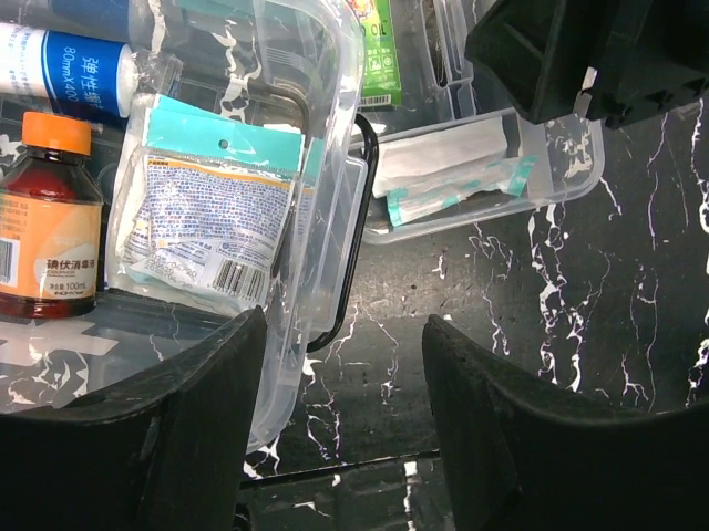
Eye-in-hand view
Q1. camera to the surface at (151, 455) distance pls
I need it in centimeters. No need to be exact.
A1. Close to 6 centimeters.

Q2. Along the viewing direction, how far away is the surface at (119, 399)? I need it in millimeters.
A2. Roughly 75 millimeters from the viewpoint.

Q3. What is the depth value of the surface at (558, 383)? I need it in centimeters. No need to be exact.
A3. The camera is 31 centimeters from the surface at (558, 383).

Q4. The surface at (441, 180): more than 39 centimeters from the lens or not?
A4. no

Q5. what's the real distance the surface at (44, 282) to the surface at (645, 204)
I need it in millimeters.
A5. Approximately 370 millimeters.

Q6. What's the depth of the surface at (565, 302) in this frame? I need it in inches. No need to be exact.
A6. Its depth is about 12 inches.

